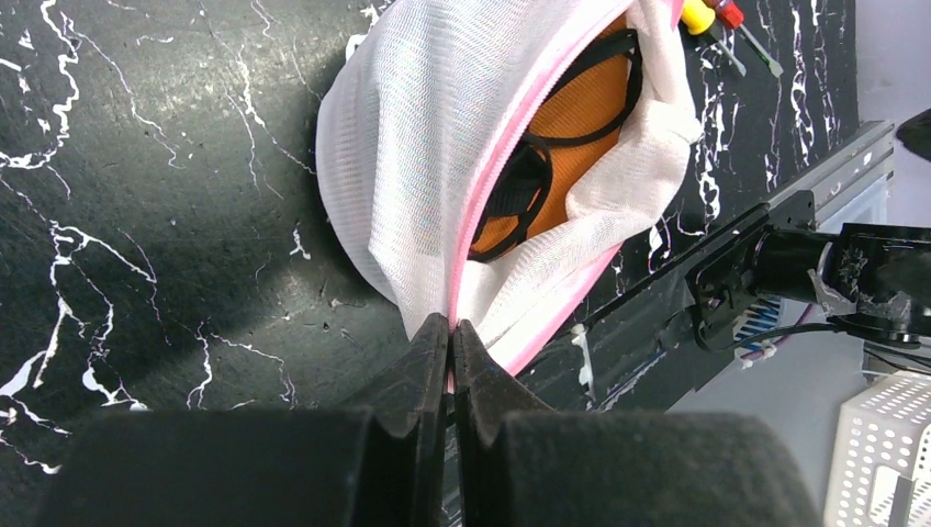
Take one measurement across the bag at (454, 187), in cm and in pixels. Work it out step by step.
Real size ≈ 16.2 cm
Opposite edges: (321, 187), (679, 187)
Apparent size = 679 − 321 = 358 px
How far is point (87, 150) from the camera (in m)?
0.18
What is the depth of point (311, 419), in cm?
3.3
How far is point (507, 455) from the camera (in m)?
0.03
